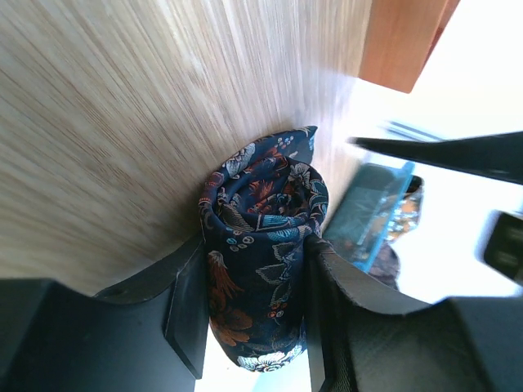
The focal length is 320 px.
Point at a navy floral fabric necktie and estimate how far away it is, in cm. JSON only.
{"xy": [264, 202], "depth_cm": 15.2}
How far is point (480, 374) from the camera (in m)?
0.030
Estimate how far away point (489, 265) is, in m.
0.214
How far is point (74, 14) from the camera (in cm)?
6.2
